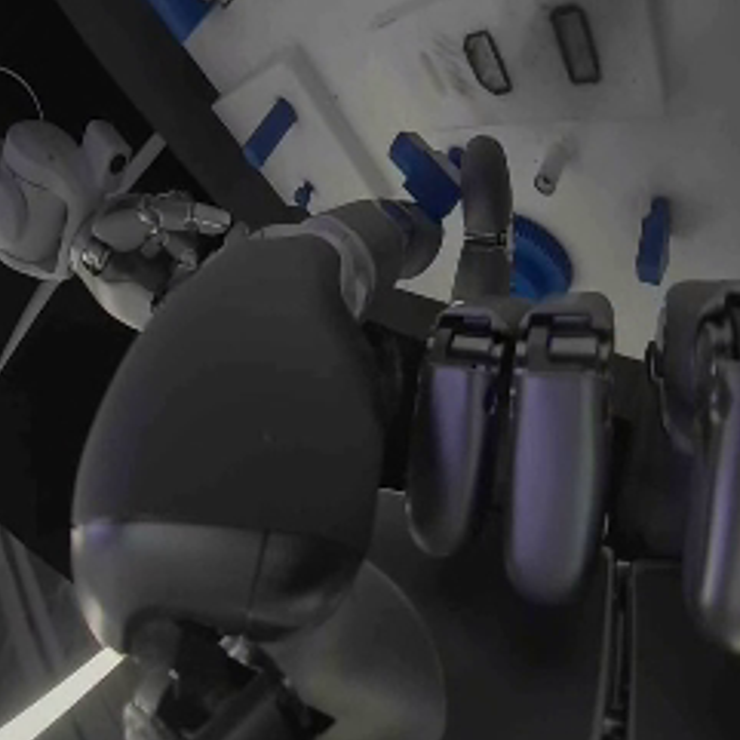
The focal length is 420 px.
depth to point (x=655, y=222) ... 132 millimetres
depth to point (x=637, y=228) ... 154 millimetres
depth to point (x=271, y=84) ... 221 millimetres
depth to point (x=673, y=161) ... 118 millimetres
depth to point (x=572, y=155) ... 148 millimetres
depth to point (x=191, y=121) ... 410 millimetres
